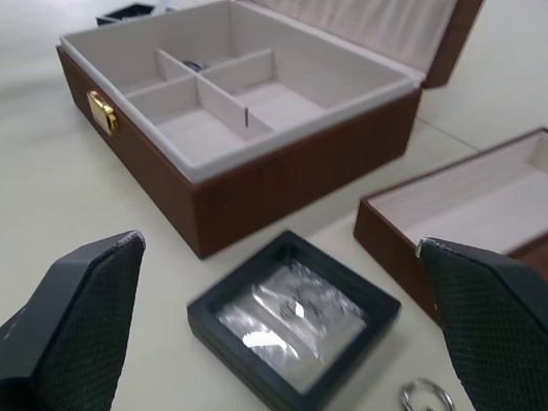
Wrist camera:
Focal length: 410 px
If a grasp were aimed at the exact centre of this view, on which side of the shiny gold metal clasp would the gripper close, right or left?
right
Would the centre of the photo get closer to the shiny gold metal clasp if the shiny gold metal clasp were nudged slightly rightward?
yes
